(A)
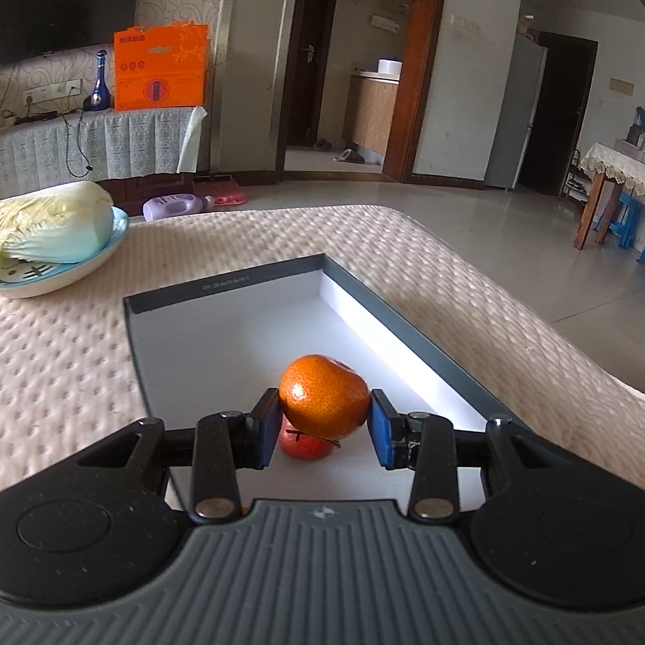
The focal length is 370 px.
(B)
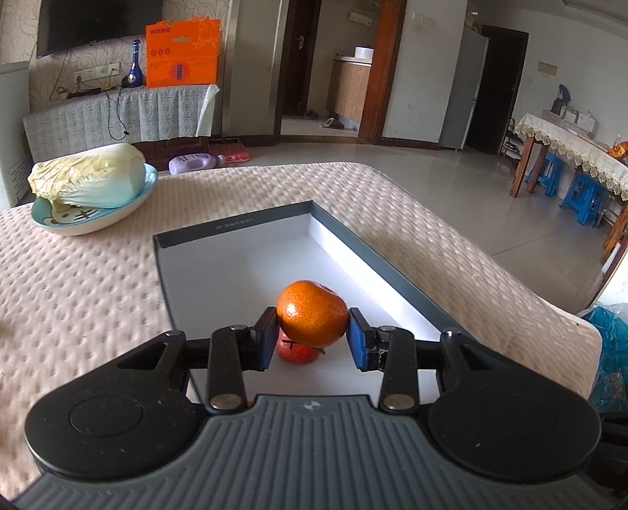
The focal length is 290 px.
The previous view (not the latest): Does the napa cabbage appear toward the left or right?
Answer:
Left
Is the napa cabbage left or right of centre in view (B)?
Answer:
Left
